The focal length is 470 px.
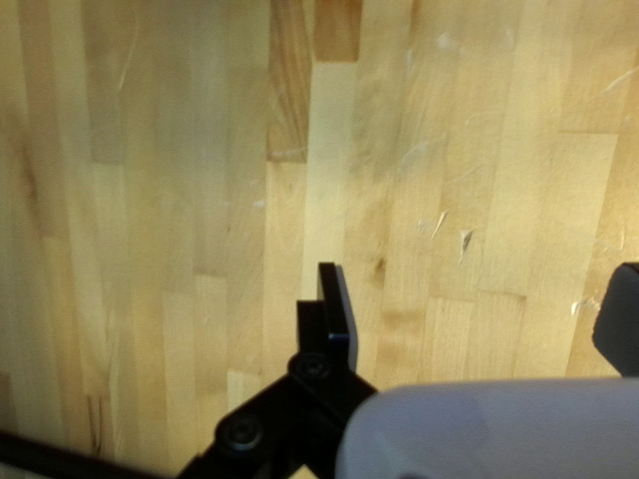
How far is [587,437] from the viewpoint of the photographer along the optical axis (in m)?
0.074

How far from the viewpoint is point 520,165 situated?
10.88 inches

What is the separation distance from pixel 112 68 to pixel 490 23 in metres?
0.244

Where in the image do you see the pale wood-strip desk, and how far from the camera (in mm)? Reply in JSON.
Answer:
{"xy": [122, 177], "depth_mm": 340}

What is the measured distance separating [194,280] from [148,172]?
3.40 inches

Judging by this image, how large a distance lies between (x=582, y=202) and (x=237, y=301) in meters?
0.225

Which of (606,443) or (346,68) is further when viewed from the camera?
(346,68)

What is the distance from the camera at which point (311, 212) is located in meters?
0.311

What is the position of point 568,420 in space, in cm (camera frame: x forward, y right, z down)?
(7.7, 3.9, 2.9)

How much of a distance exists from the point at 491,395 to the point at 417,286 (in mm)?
227

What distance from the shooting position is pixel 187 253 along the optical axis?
341 millimetres

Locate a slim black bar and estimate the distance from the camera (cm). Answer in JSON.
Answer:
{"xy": [32, 448], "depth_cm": 41.8}

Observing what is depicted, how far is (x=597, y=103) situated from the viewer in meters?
0.261

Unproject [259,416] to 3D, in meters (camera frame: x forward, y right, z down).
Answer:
(0.099, -0.013, 0.038)

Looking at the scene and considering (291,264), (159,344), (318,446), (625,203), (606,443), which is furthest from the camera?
(159,344)

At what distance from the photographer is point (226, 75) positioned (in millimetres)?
304

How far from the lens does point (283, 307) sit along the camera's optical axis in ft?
1.090

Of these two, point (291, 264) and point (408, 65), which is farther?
point (291, 264)

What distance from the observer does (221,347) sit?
353 millimetres
